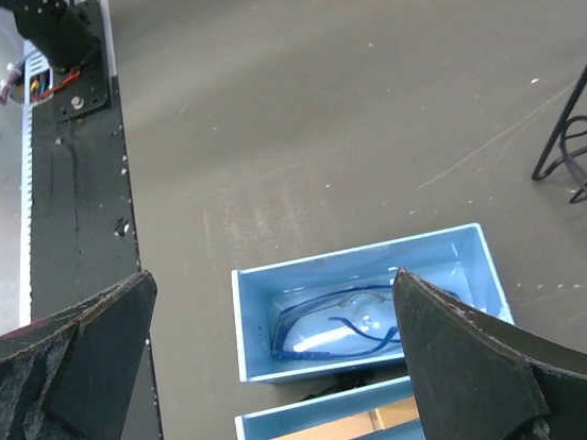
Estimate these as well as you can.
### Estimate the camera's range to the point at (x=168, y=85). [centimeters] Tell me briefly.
About 48.0 centimetres.

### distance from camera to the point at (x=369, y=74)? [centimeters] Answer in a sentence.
It's about 42.5 centimetres away.

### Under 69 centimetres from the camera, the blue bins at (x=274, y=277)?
Yes.

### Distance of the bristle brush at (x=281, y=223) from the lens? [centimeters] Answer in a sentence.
The camera can't see the bristle brush from here.

